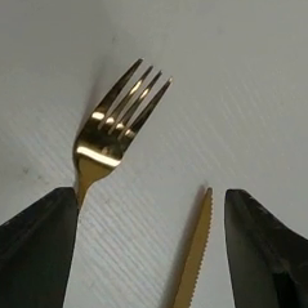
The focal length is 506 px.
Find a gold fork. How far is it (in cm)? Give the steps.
Pixel: (112, 127)
Opposite edges: (88, 118), (129, 145)
Span in the image = sqrt((129 - 88)^2 + (145 - 118)^2) = 49 px
Real span ≈ 2.2 cm
Depth = focal length * real span / span in the image = 506 * 2.2 / 49 = 22.7 cm
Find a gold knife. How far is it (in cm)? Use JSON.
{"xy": [181, 305], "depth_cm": 25.0}
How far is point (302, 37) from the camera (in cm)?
29.4
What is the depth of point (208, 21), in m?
0.259
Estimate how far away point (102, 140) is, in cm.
22.5
